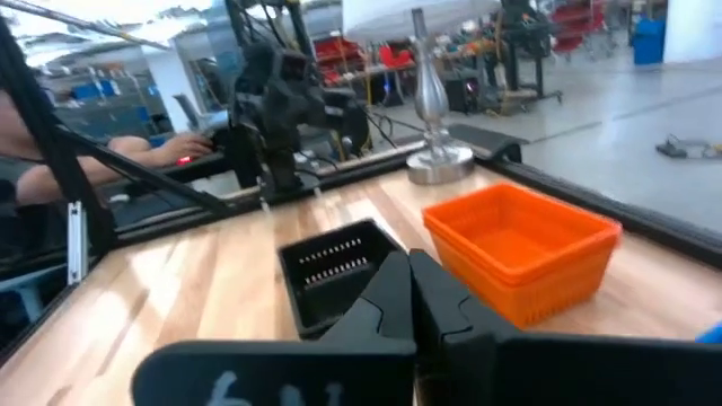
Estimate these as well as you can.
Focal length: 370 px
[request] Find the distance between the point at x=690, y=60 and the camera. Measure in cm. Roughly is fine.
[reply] 416 centimeters
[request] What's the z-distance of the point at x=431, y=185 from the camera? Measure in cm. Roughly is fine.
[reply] 71 centimeters
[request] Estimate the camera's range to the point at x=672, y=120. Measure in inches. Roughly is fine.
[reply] 131 inches
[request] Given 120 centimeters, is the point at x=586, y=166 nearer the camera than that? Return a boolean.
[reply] false
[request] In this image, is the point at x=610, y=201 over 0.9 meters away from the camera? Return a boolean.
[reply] false
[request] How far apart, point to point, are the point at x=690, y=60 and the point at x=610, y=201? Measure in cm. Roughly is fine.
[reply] 533 centimeters
